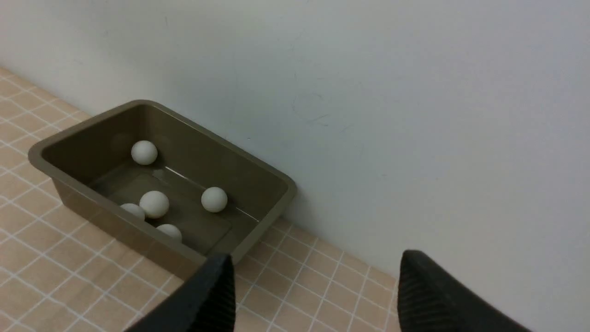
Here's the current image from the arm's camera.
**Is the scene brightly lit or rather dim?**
The scene is rather dim, with soft, muted light.

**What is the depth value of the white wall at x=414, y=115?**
roughly 546 millimeters

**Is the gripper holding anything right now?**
No, the gripper's fingers are open with nothing between them.

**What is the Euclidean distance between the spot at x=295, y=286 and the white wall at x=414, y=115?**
roughly 294 millimeters

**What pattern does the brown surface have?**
A grid of pale lines

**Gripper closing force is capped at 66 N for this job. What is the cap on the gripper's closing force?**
The gripper's closing force is capped at 66 N.

